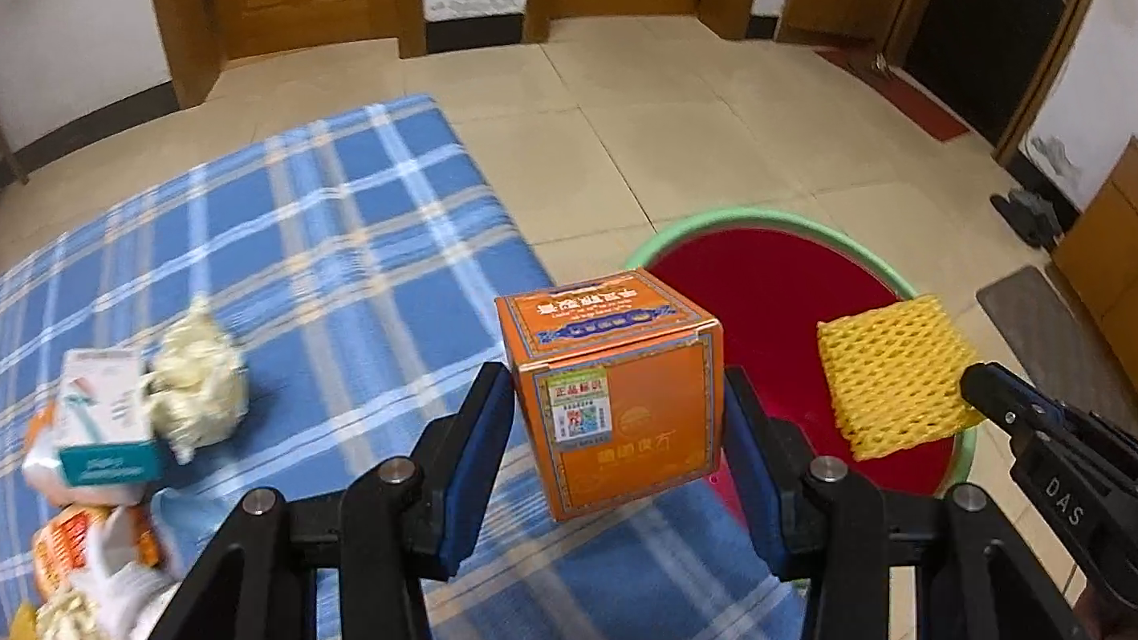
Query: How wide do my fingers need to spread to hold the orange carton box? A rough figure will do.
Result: Width-wise, the orange carton box comes in at 4 centimetres.
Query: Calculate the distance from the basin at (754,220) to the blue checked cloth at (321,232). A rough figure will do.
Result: A straight line from the basin to the blue checked cloth would be 28 centimetres long.
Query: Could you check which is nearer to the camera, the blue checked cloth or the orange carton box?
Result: Between the blue checked cloth and the orange carton box, the one closer to the camera is the orange carton box.
